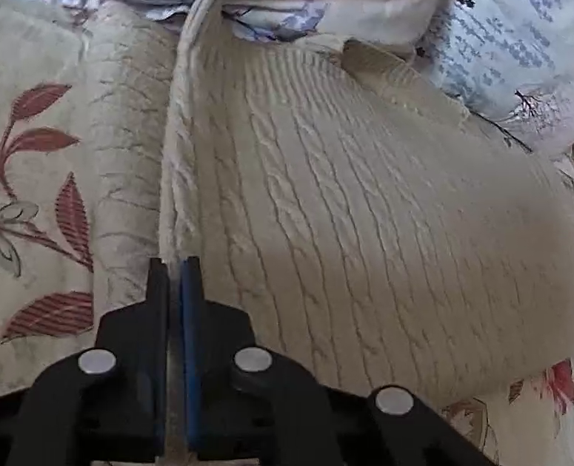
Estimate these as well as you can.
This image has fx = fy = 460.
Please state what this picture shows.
The picture shows a beige cable-knit garment, resembling a sweater, lying on patterned fabric with a black gripper in the foreground.

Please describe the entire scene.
A beige cable-knit garment is spread over a light fabric decorated with reddish leaves. Pale fabric with a bluish floral print lies along the top of the view. A black gripper with light round dots extends into the view from the bottom, and a fold of the knit rises above its fingers.

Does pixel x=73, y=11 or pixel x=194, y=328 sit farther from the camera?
pixel x=73, y=11

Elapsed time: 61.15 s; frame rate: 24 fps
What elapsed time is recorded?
The recorded elapsed time is 61.15 s.

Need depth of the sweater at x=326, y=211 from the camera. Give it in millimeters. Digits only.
199

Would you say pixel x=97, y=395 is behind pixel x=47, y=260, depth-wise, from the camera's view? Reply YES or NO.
NO.

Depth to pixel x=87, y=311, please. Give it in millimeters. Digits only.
138

